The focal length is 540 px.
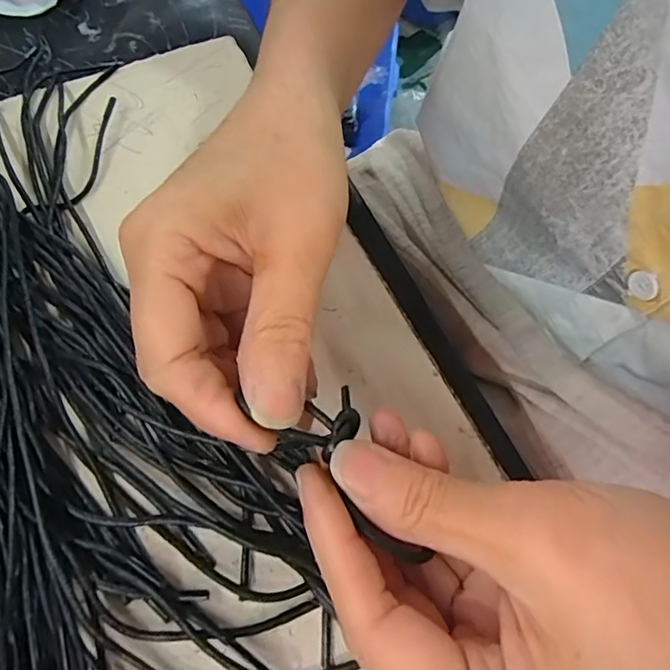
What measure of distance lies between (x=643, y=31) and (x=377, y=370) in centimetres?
16.6

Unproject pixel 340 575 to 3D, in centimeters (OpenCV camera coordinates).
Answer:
(0.0, 5.8, 14.6)

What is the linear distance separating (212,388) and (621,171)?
0.602 feet

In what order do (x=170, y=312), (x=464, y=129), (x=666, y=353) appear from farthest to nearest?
(x=464, y=129), (x=666, y=353), (x=170, y=312)

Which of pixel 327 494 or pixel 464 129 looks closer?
pixel 327 494

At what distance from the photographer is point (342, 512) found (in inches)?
6.08

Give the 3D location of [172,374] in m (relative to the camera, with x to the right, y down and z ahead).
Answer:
(-0.046, 0.010, 0.152)

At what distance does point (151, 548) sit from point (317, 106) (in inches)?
6.66

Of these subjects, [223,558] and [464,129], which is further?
[464,129]

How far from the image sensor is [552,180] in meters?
0.239

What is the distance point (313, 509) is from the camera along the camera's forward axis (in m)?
0.154

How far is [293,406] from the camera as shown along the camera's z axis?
16.3 centimetres

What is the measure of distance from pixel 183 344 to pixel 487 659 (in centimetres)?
10.5

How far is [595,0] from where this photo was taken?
0.193m

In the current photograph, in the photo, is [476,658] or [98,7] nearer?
[476,658]

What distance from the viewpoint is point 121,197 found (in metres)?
0.259

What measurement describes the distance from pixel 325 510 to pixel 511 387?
0.236 metres

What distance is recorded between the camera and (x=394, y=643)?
0.137 meters

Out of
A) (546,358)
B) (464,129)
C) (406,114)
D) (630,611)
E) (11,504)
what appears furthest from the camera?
(406,114)

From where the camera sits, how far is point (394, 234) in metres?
0.380

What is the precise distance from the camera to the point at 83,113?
27.5cm

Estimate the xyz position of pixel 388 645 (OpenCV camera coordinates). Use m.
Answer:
(0.011, 0.069, 0.137)

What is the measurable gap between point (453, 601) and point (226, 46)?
11.85 inches
